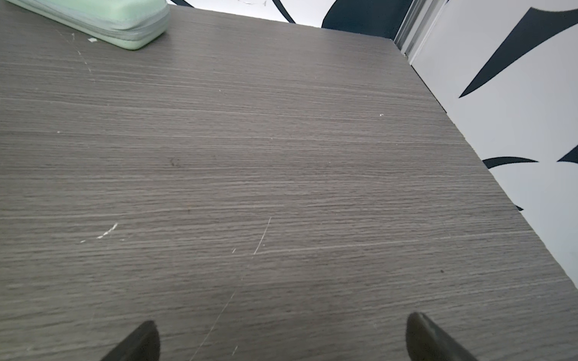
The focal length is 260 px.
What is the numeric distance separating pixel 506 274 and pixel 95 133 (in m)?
0.32

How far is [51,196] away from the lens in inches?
6.07

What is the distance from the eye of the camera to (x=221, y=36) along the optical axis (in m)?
0.31

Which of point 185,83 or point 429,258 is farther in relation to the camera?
point 185,83

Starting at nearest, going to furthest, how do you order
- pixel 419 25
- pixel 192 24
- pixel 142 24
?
1. pixel 142 24
2. pixel 192 24
3. pixel 419 25

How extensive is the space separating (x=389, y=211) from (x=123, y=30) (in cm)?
28.0

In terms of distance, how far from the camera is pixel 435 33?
1.283ft

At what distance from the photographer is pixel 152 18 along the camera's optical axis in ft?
0.83

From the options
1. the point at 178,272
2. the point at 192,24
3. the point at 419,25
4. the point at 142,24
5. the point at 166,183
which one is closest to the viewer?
the point at 178,272

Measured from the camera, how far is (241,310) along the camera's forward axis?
0.14m

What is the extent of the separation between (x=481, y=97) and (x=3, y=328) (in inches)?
17.96

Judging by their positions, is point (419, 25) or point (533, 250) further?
point (419, 25)

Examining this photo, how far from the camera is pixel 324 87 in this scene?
0.29 m

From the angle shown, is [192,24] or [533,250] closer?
[533,250]

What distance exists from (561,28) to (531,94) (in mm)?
59

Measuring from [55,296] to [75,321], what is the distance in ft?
0.06

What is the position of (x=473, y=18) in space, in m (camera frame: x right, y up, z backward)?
(0.242, 0.200, -0.334)

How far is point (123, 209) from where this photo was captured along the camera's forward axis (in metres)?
0.16

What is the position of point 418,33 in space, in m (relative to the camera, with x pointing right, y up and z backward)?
(0.208, 0.222, -0.409)

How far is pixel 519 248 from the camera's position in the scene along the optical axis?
0.700ft

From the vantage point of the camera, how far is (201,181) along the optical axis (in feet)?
0.60

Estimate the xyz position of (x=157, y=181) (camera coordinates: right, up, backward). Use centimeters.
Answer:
(-9.0, 0.0, -17.4)

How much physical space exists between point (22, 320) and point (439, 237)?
0.25m
